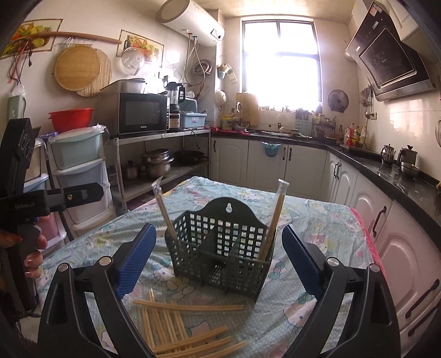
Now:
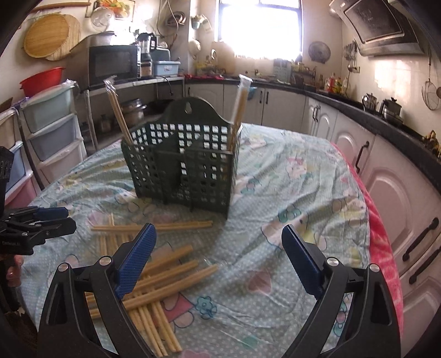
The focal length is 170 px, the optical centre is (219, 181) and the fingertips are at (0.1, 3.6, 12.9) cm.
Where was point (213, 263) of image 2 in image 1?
[244, 339]
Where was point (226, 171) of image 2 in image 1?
[261, 273]
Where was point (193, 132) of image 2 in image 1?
[232, 229]
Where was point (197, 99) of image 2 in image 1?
[237, 198]
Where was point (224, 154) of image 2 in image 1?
[261, 263]
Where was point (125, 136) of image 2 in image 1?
[168, 228]
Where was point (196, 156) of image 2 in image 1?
[237, 261]
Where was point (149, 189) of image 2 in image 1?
[187, 272]
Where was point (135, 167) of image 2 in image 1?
[177, 256]
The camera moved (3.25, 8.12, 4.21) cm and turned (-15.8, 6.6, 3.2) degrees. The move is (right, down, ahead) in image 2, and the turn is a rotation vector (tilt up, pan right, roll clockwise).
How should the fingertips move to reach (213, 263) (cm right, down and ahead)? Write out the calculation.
In image 1: (244, 339)
Lens distortion: too large to triangulate
Depth ≈ 18.7 cm
Right of the camera ≈ -0.6 cm
Down from the camera ≈ 9.9 cm
Offset = (right, down, depth) - fingertips = (-0.6, 9.9, 18.7) - (0.1, 3.6, 12.9) = (-0.7, 6.3, 5.8) cm
If I closed now, would that point be between the fingertips? no
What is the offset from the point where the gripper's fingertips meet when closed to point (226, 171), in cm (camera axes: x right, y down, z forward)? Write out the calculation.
In image 1: (261, 273)
Lens distortion: too large to triangulate
Depth ≈ 21.2 cm
Right of the camera = (x - centre x) · depth / focal length = (226 - 219) · 21.2 / 170 = 0.9 cm
Down from the camera = (y - centre y) · depth / focal length = (171 - 181) · 21.2 / 170 = -1.2 cm
Offset = (right, down, depth) - fingertips = (0.9, -1.2, 21.2) - (0.1, 3.6, 12.9) = (0.8, -4.8, 8.3) cm
If I closed now, would that point be between the fingertips? no
